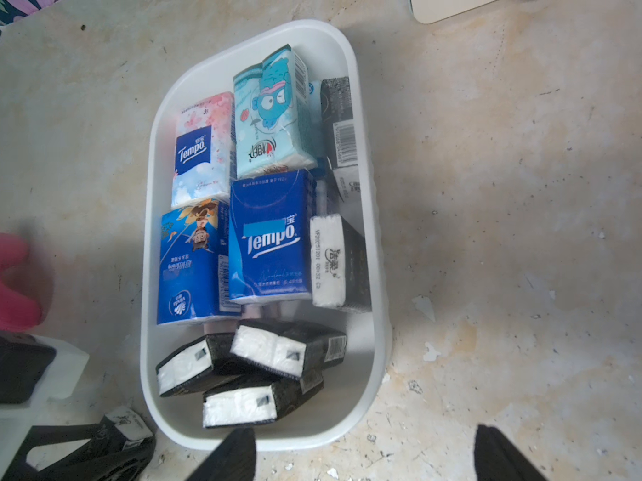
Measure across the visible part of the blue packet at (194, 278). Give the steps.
Actual span ≈ 7.4 cm
Edges: (186, 206), (199, 322)
Span in the image = √((199 - 186)² + (322 - 206)²) = 117 px
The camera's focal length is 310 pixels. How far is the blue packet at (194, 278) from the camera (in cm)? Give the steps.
Distance from the camera = focal length × actual span / span in the image = 310 × 7.4 / 117 = 19.6 cm
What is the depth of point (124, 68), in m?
0.36
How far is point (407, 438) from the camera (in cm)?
20.1
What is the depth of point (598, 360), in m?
0.18
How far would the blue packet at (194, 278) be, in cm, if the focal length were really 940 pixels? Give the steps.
Distance from the camera = focal length × actual span / span in the image = 940 × 7.4 / 117 = 59.5 cm
